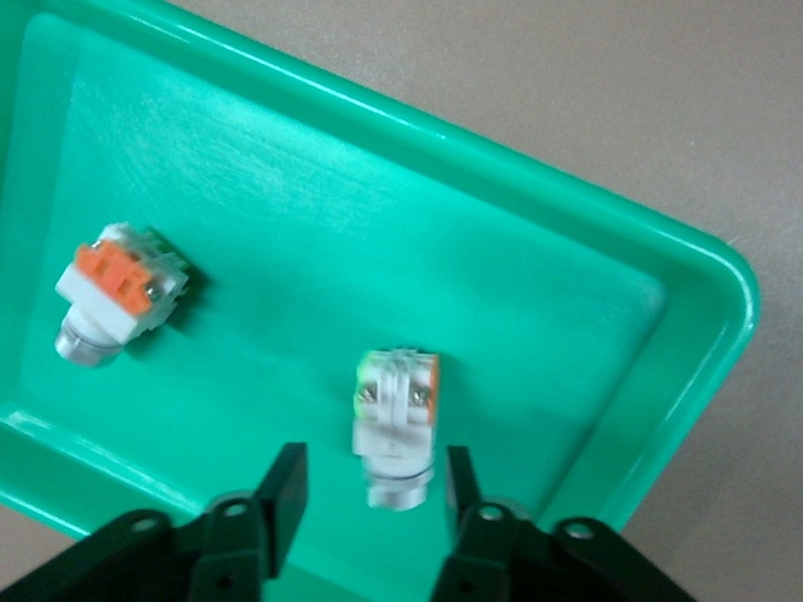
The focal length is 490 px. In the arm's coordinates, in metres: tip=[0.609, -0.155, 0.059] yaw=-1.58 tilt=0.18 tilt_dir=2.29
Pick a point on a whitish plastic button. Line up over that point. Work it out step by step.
Whitish plastic button: pixel (395, 424)
Where the gripper would land: (390, 446)
Offset right in the picture ≈ 0.002 m
Offset up in the picture ≈ 0.009 m
Picture right, in the arm's axes = (cos(yaw), sin(yaw)) = (cos(-1.58), sin(-1.58)) = (-0.009, -1.000)
Picture up, in the arm's axes = (-sin(yaw), cos(yaw)) = (1.000, -0.009)
Move = offset right × picture right + offset up × picture up = 0.002 × (-0.009, -1.000) + 0.009 × (1.000, -0.009) = (0.009, -0.002) m
Target = tip + move = (0.609, -0.155) + (0.009, -0.002) = (0.618, -0.157) m
Length of the move = √(0.009² + (-0.002)²) = 0.009 m
Lined up to begin with (within 0.02 m)? 0.009 < 0.02, so yes
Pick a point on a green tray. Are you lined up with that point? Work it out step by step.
Green tray: pixel (527, 289)
Where the gripper would land: (390, 446)
Offset right in the picture ≈ 0.054 m
Offset up in the picture ≈ 0.059 m
Picture right, in the arm's axes = (cos(yaw), sin(yaw)) = (cos(-1.58), sin(-1.58)) = (-0.009, -1.000)
Picture up, in the arm's axes = (-sin(yaw), cos(yaw)) = (1.000, -0.009)
Move = offset right × picture right + offset up × picture up = 0.054 × (-0.009, -1.000) + 0.059 × (1.000, -0.009) = (0.059, -0.055) m
Target = tip + move = (0.609, -0.155) + (0.059, -0.055) = (0.668, -0.210) m
Length of the move = √(0.059² + (-0.055)²) = 0.081 m
Lined up (within 0.02 m)? 0.081 ≥ 0.02, so no
